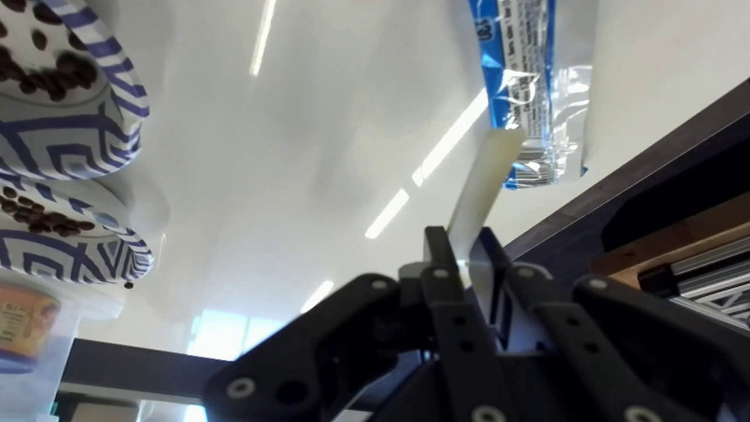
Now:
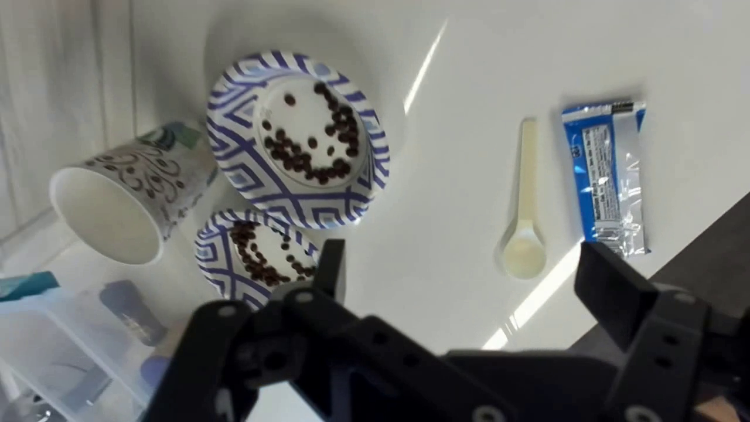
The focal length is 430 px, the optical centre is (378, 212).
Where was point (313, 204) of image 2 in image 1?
[50, 140]
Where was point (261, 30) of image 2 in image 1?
out of view
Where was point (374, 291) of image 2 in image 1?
[220, 231]
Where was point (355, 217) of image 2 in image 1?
[121, 162]
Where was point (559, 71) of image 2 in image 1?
out of view
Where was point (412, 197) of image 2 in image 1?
[225, 112]
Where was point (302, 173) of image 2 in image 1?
[12, 83]
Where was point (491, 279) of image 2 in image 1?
[373, 209]
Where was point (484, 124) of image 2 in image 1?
out of view
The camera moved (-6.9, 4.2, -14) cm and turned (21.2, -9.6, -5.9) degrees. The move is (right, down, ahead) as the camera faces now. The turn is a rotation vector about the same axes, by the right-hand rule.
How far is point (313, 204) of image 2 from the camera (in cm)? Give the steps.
Match in image 1: (50, 140)
Lens distortion: small
Without the rotation = (50, 140) rotated by (-21.2, 9.6, 5.9) degrees = (154, 273)
Disparity in x = 154 - 313 = -159 px
Pixels from centre = 154 - 378 = -224 px
Depth = (focal length * move right - pixels from centre * move ahead) / disparity = (430 * (-6.9) - (-224) * (-14)) / (-159) = (-2967 - 3136) / (-159) = -6103 / (-159) = 38.4 cm
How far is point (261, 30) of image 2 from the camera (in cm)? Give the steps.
Match in image 1: out of view, so can't triangulate
Estimated depth ~ 32.6 cm
